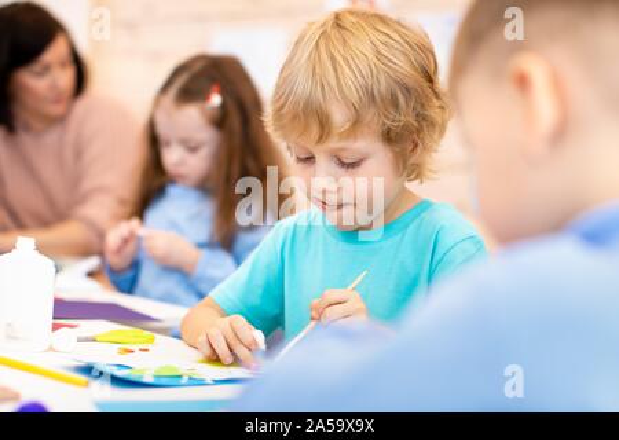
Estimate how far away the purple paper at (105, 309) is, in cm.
139.4
